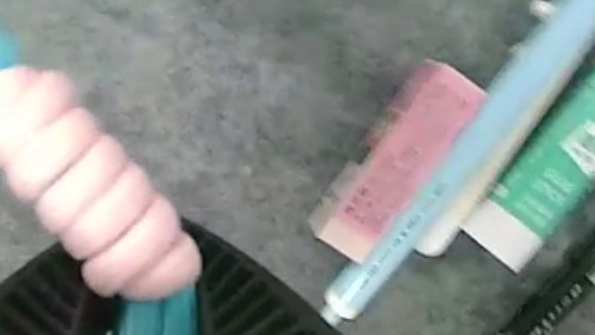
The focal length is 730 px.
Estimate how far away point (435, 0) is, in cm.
20.9
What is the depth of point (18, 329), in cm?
10.0
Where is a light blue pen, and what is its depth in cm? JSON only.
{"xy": [551, 54], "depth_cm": 20.4}
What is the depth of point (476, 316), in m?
0.229
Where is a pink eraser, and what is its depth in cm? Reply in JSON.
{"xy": [438, 100], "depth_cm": 20.1}
